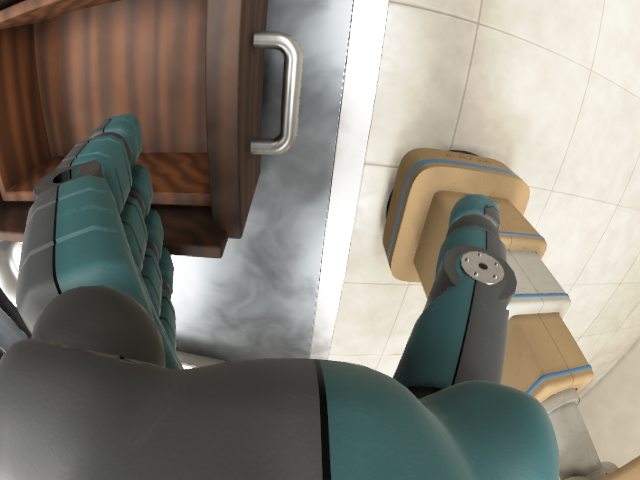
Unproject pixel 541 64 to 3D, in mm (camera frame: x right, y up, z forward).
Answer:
(855, 678, 955)

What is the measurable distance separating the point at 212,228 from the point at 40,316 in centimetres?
17.8

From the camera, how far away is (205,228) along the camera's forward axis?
216mm

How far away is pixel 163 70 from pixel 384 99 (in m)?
0.970

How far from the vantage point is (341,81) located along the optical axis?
0.863 ft

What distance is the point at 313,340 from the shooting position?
0.544 metres

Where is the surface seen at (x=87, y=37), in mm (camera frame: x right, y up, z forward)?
(-205, 179, 203)

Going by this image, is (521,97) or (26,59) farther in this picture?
(521,97)

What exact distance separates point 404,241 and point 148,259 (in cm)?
111.0

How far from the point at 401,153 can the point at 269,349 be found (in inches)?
37.14

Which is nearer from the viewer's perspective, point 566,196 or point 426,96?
point 426,96

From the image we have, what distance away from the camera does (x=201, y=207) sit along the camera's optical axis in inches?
9.34

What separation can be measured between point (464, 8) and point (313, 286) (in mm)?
1083

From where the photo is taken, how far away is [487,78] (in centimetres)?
100.8

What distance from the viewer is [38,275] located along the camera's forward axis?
0.046 meters

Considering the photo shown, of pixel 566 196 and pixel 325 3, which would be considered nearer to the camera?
pixel 325 3

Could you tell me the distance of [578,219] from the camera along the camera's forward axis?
1386 mm

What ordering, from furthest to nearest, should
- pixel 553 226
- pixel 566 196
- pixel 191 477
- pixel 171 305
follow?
pixel 553 226
pixel 566 196
pixel 171 305
pixel 191 477

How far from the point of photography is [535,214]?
1.362 m

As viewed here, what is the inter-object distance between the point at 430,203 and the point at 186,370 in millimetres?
1131

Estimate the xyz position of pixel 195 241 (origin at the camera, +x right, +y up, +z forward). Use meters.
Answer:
(-0.080, -0.001, 0.203)

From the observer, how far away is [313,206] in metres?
0.336

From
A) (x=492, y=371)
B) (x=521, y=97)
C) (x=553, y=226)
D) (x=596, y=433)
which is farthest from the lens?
(x=596, y=433)
